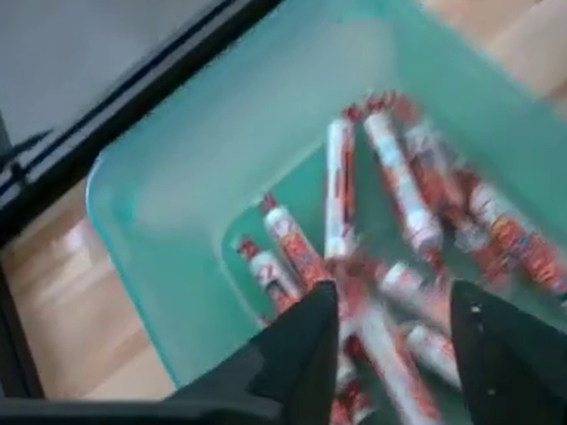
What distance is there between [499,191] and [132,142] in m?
0.136

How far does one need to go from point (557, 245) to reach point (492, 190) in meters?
0.031

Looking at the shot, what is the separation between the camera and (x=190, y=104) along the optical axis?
17.6cm

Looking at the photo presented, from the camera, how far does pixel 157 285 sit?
0.558 feet

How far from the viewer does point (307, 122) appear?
0.706 feet

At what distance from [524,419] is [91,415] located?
0.194 ft

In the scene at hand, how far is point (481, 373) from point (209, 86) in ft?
0.435

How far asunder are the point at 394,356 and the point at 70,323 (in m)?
0.164

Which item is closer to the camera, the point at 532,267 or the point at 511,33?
the point at 532,267

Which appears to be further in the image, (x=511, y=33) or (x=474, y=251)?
(x=511, y=33)

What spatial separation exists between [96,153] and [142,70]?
5.0cm

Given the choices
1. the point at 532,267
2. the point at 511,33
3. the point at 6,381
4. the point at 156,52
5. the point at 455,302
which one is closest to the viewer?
the point at 455,302

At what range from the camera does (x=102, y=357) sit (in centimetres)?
23.1

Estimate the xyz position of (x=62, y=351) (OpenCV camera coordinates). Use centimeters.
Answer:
(-10.3, 6.6, 24.2)

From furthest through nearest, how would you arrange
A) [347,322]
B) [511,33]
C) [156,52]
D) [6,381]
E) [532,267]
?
[156,52] → [6,381] → [511,33] → [347,322] → [532,267]

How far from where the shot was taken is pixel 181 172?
0.198m

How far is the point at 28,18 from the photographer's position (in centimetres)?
193.9

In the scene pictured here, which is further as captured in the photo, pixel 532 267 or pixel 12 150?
pixel 12 150

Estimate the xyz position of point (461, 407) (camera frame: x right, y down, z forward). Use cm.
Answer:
(6.0, 6.6, 15.5)

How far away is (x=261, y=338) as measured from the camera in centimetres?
7.7

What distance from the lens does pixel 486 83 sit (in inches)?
5.36

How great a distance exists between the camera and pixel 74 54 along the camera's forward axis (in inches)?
69.02

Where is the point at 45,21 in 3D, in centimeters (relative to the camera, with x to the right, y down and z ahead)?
(-86.2, -70.0, 189.5)
